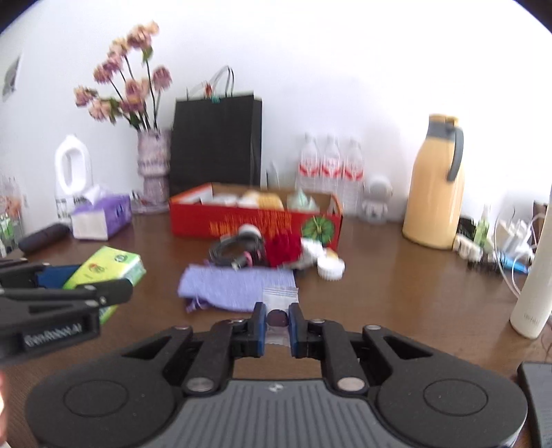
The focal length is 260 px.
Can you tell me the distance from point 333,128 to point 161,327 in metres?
0.667

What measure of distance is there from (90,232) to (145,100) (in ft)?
1.344

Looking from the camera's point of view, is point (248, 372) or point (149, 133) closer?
point (248, 372)

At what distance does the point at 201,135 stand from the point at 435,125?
0.601 metres

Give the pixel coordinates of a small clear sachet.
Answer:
[278,298]

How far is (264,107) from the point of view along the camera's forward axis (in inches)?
26.75

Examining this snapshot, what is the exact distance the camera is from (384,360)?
0.214 feet

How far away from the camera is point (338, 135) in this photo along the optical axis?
673mm

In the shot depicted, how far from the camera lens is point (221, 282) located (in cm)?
30.6

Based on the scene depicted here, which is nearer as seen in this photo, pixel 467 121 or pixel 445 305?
pixel 445 305

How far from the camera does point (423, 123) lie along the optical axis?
0.607m

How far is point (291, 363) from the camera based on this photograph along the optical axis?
0.214m

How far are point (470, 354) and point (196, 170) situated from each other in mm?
726

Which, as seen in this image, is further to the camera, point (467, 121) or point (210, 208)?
point (467, 121)

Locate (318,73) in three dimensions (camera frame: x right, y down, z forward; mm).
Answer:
(121, -508, 613)

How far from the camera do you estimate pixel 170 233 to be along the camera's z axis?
50.1 cm

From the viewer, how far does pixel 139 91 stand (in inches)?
20.76

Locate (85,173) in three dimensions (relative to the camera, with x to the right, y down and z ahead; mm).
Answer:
(-489, -192, 501)
